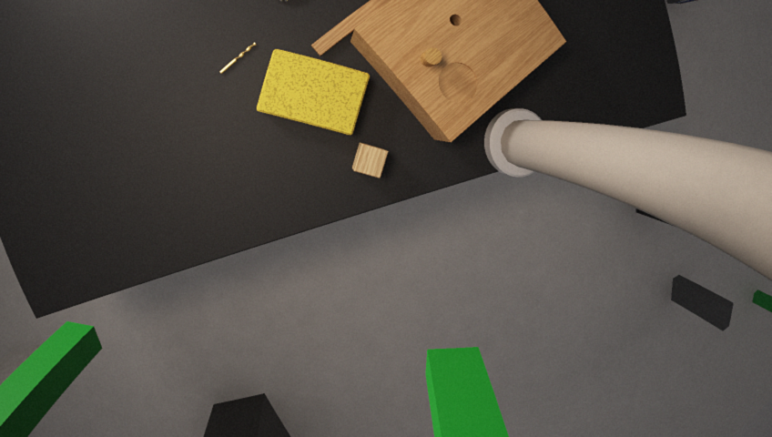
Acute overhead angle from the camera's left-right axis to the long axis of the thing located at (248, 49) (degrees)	38°
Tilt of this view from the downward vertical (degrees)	17°
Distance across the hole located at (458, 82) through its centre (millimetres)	45 mm
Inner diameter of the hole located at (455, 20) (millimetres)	14 mm
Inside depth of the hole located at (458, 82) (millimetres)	4 mm
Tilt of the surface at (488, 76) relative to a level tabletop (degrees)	0°
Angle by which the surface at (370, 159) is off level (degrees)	0°
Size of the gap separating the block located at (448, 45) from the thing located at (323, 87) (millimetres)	14 mm
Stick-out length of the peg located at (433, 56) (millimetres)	20 mm
